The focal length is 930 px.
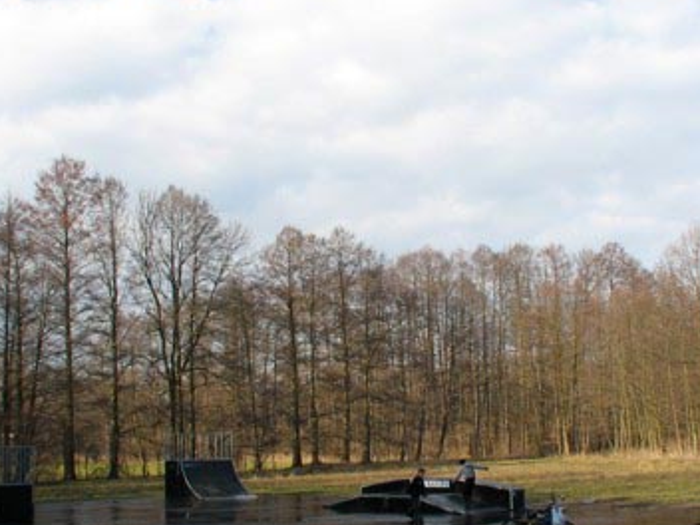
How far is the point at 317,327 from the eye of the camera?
5961cm

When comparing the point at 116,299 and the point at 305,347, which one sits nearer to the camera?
the point at 116,299

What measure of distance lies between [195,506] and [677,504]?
14.5 meters

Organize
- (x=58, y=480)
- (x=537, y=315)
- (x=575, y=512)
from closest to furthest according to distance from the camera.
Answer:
(x=575, y=512) < (x=58, y=480) < (x=537, y=315)

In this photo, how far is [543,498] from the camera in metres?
27.8

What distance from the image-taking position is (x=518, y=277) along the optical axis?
7313 cm

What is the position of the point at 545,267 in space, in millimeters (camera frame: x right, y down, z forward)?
(15221, 416, 72160)

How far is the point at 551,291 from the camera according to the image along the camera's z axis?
67.7 metres

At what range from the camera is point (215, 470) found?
34.3 metres

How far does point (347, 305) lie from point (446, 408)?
13512mm

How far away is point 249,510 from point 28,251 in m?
24.9

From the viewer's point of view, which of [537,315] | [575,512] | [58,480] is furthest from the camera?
[537,315]

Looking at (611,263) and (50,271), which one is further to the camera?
(611,263)

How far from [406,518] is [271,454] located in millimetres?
35041

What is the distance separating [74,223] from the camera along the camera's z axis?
4824 centimetres

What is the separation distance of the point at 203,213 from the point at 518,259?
2986 cm

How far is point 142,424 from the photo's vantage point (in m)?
49.1

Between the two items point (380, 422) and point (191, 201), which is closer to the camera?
point (191, 201)

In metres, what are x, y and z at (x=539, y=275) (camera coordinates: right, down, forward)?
(14.78, 1.03, 72.25)

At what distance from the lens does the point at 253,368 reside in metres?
57.9

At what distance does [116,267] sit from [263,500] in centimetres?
2216

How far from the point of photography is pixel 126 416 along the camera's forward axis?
48723 millimetres

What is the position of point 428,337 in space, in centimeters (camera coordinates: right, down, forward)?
(599, 571, 7058)
